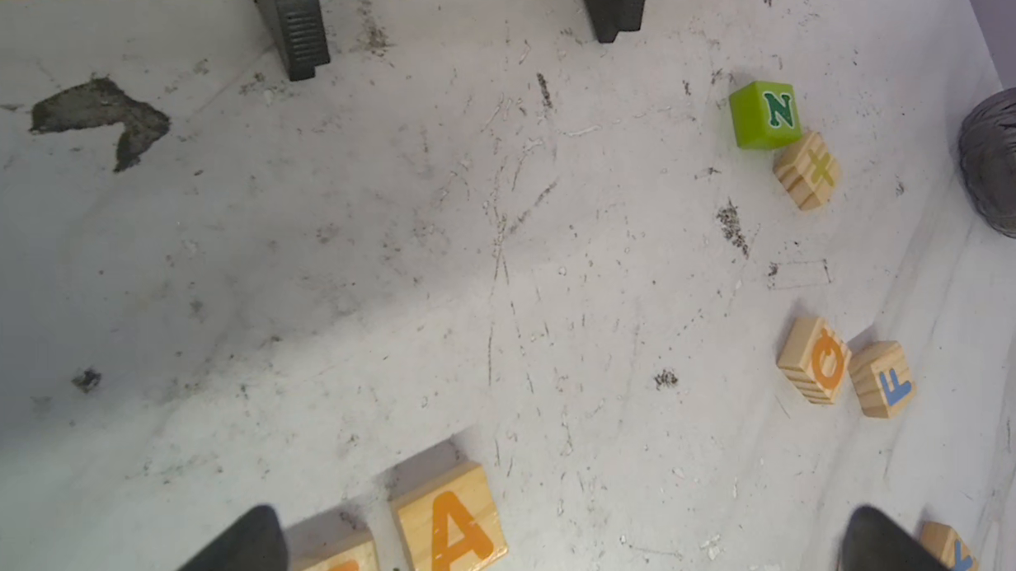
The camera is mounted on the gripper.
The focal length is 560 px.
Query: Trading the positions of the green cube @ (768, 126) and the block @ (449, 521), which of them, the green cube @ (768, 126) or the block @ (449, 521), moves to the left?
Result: the green cube
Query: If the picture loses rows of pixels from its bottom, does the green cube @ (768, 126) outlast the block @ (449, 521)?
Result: yes
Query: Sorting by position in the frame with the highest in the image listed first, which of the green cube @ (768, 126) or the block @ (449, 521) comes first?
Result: the green cube
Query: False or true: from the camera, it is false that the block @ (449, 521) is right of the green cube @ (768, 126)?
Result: true
